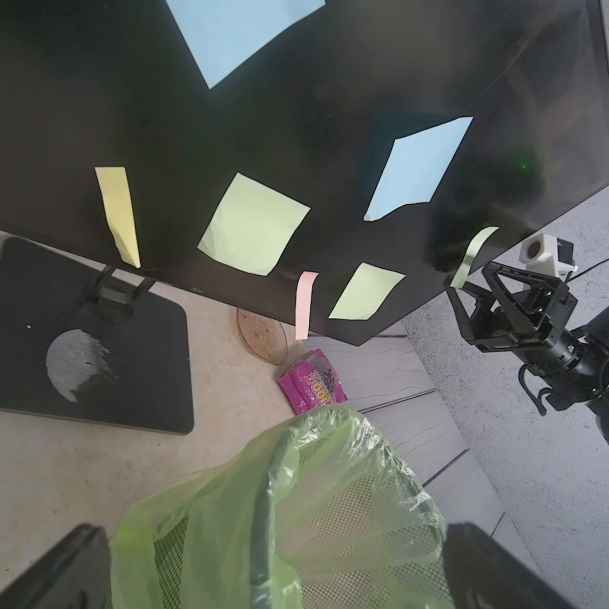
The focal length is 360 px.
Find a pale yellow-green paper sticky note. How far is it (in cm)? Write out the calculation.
Position in the image: (257, 218)
Opposite edges: (233, 266), (272, 190)
Span in pixels = sqrt((272 - 233)**2 + (266 - 190)**2) = 85 px
True span ~ 7.5 cm
Distance = focal length * true span / span in pixels = 360 * 7.5 / 85 = 31.8 cm
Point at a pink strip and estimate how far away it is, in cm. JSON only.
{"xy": [303, 294], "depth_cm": 40.2}
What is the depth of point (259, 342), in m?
0.699
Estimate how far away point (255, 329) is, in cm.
70.4
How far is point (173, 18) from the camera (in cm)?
18.6
